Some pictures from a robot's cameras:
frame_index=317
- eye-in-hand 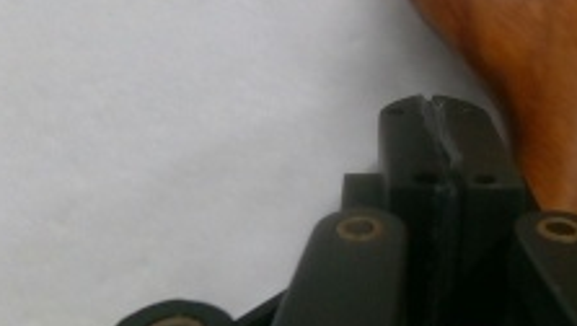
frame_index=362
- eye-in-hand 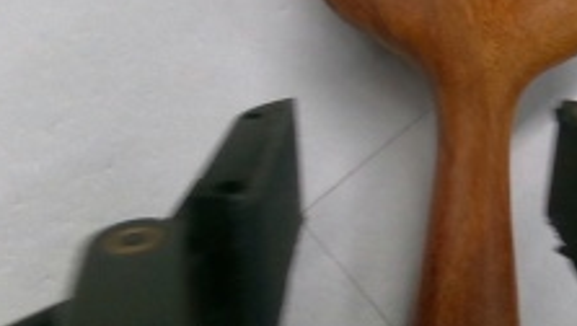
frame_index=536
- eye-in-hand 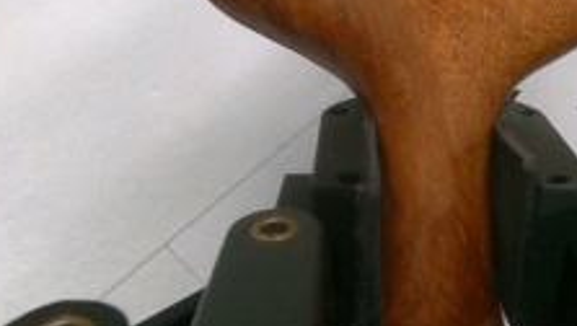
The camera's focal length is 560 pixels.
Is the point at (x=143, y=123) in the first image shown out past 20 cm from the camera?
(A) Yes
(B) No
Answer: B
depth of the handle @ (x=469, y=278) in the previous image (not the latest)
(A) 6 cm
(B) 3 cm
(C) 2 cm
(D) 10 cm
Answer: D
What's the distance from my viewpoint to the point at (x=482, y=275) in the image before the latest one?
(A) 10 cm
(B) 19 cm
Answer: A
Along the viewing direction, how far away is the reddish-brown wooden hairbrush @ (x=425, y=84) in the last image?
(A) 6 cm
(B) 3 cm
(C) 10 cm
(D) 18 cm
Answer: C
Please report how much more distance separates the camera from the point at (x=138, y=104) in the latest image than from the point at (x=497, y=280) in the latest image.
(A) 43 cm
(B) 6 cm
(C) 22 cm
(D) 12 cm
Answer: D
